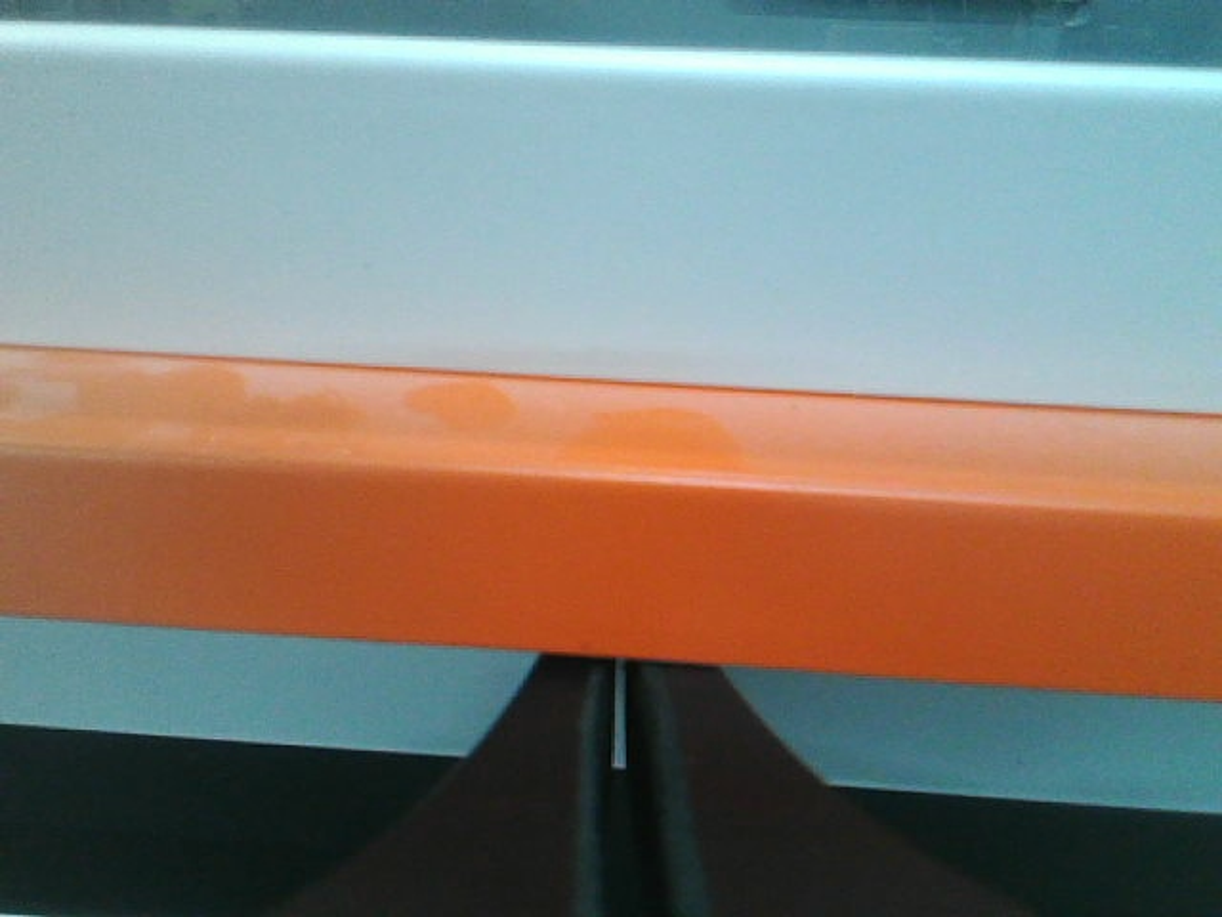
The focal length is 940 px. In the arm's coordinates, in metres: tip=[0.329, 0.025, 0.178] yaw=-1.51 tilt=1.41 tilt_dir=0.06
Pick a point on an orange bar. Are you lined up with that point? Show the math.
Orange bar: at (611, 556)
Where the gripper would land if lowered straight down: (614, 665)
Error right in the image ≈ -0.002 m
Error up in the image ≈ -0.013 m (as if seen from straight overhead; perspective puts the point's pixel above the landing spot)
Image right, in the arm's axes = (cos(yaw), sin(yaw)) = (cos(-1.51), sin(-1.51)) = (0.061, -0.998)
Image up, in the arm's axes = (-sin(yaw), cos(yaw)) = (0.998, 0.061)
Move = error right × image right + error up × image up = -0.002 × (0.061, -0.998) + (-0.013) × (0.998, 0.061) = (-0.013, 0.001) m
Target = tip + move = (0.329, 0.025) + (-0.013, 0.001) = (0.316, 0.026) m
Length of the move = √((-0.013)² + 0.001²) = 0.013 m
Lined up (within 0.02 m)? 0.013 < 0.02, so yes
